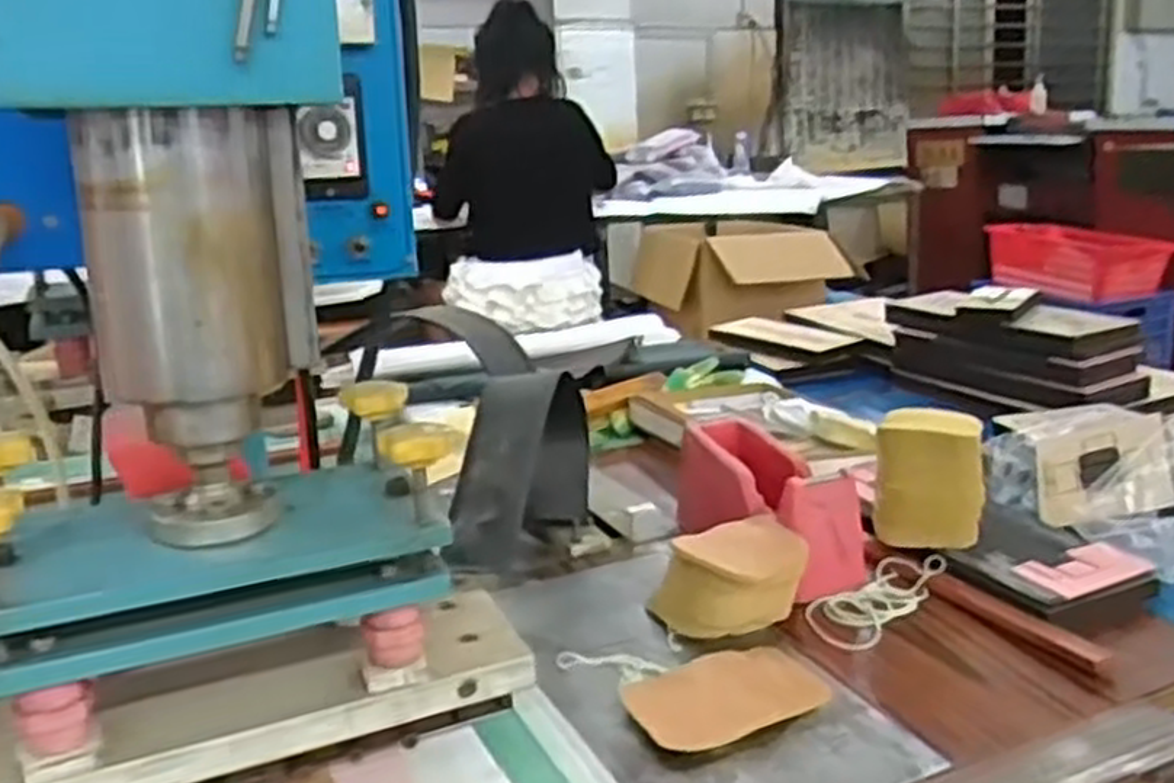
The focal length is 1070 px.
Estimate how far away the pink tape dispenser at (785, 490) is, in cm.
89.9
